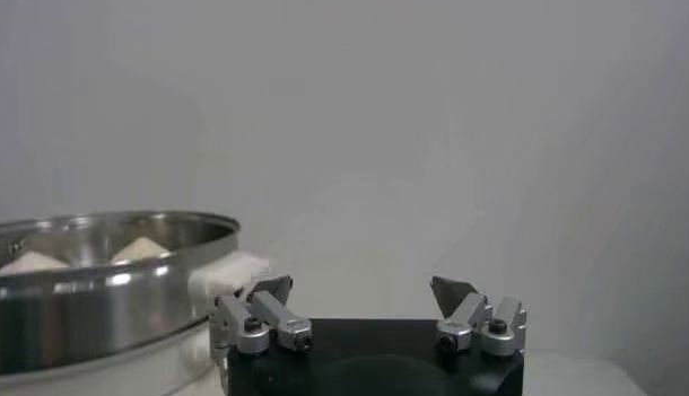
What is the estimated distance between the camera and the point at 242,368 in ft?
0.441

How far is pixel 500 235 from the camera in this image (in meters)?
0.559

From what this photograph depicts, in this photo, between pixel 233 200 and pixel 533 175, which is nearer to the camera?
pixel 533 175

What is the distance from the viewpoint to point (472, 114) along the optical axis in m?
0.547

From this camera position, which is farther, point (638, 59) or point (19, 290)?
point (638, 59)

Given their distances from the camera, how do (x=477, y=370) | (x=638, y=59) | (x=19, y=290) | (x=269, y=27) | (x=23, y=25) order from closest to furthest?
(x=477, y=370)
(x=19, y=290)
(x=638, y=59)
(x=269, y=27)
(x=23, y=25)

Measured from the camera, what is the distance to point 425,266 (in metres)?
0.593

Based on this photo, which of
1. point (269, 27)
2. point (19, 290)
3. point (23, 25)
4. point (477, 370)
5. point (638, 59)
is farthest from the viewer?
point (23, 25)

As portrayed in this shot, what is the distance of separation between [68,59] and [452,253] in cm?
82.4

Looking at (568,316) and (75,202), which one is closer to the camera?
(568,316)

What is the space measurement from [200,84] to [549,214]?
2.046 feet

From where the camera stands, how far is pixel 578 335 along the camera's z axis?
0.552 m

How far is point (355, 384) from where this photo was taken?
0.124 metres

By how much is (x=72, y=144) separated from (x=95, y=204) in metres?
0.131

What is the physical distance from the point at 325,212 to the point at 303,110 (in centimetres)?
17.9

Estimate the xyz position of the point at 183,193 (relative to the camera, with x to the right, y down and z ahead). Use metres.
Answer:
(-0.307, -0.009, 0.703)

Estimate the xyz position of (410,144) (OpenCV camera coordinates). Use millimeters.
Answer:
(103, -83, 576)

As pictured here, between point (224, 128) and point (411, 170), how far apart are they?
34.6cm

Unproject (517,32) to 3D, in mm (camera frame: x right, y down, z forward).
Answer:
(245, -235, 518)

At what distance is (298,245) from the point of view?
25.36 inches

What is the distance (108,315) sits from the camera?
0.280 meters

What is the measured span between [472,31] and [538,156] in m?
0.205

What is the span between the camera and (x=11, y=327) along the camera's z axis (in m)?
0.255
